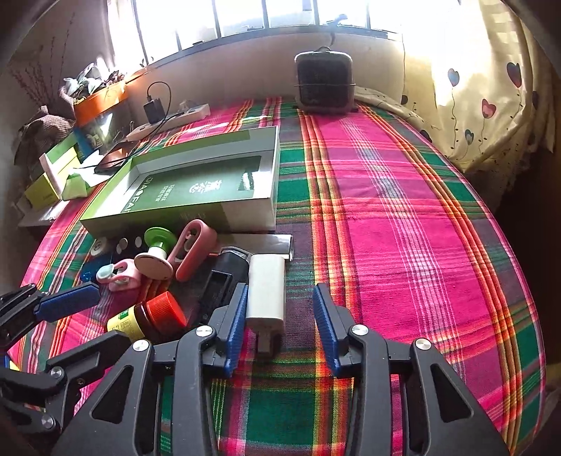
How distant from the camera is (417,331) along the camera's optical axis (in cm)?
10.9

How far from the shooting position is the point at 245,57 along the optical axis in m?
0.45

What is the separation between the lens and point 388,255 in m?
0.15

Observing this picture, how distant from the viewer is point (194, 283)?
0.15 m

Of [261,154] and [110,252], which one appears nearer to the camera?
[110,252]

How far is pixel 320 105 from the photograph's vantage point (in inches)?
14.27

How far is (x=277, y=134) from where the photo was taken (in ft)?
0.76

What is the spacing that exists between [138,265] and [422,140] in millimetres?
423

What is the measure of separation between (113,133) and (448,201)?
881mm

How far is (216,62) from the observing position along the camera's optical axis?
0.46 meters

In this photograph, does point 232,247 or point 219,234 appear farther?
point 219,234

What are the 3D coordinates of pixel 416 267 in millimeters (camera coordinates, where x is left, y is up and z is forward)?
(-104, -24, 139)

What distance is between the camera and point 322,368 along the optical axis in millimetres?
106

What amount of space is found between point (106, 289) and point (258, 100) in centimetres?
57.6

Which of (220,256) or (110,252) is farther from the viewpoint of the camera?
(110,252)

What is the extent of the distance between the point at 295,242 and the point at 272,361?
3.63 inches

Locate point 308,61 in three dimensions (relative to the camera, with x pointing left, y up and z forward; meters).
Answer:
(-0.055, 0.324, 0.304)
